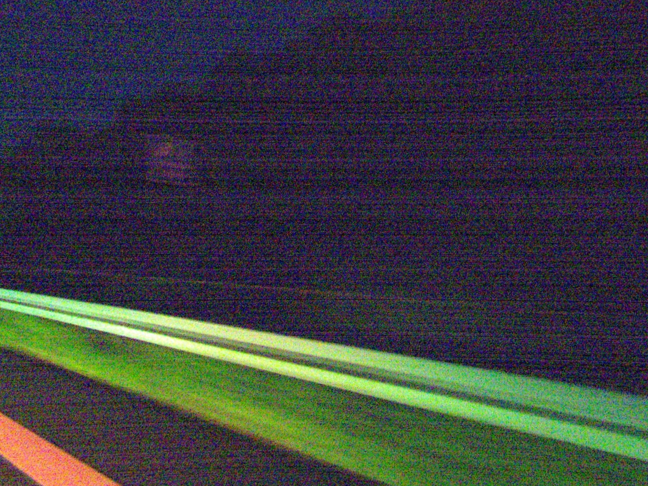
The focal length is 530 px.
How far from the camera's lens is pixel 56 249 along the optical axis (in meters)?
63.0

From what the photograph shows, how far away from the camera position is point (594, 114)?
25.4 meters

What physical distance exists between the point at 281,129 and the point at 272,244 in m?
8.61

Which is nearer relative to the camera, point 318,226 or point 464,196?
point 464,196

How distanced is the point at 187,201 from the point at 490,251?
27.0 m

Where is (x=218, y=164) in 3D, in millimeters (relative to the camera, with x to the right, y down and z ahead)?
(-8519, -6183, 43065)

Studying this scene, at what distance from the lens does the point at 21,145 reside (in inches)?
3071

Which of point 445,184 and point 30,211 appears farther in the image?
point 30,211

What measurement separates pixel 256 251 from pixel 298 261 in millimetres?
5585

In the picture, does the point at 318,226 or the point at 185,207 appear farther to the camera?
the point at 185,207

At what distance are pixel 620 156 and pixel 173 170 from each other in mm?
26931

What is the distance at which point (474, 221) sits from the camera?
28209mm

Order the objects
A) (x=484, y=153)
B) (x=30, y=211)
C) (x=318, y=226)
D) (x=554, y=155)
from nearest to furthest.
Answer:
(x=554, y=155) < (x=484, y=153) < (x=318, y=226) < (x=30, y=211)

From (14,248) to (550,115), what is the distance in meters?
70.7

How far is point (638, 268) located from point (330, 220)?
61.0 ft

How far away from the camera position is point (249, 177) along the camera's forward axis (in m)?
41.7

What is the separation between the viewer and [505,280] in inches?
903

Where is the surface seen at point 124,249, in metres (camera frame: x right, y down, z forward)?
(-19.85, 0.59, 53.33)

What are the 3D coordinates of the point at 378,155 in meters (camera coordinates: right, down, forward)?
(3.28, -5.12, 31.99)

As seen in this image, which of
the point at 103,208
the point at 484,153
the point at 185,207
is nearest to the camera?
the point at 484,153

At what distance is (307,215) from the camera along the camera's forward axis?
36966mm

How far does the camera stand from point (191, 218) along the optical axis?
46.6 m

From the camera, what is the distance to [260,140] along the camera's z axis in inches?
1791
